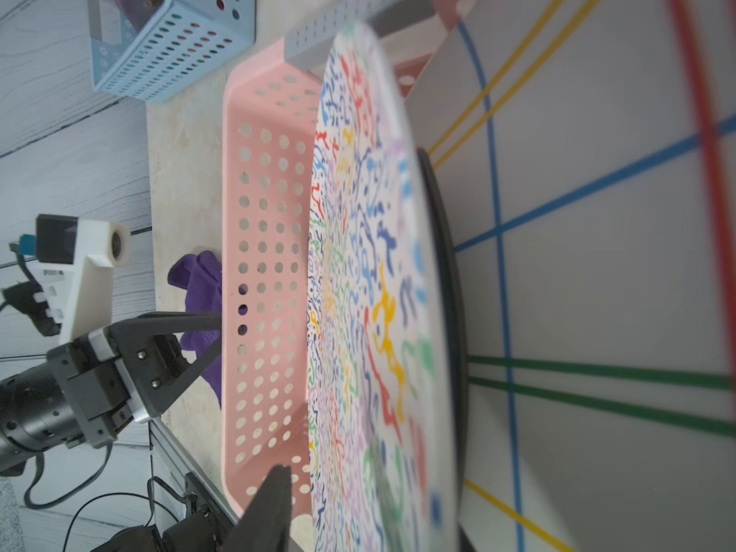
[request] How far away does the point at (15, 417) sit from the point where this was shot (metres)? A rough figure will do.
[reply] 0.17
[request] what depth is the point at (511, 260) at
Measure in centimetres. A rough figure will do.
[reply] 10
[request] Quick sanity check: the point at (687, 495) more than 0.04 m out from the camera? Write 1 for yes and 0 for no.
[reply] 1
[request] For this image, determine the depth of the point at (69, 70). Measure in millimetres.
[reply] 453
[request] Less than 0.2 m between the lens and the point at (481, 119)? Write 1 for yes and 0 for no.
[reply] 1
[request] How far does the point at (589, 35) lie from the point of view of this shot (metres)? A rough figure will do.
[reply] 0.08
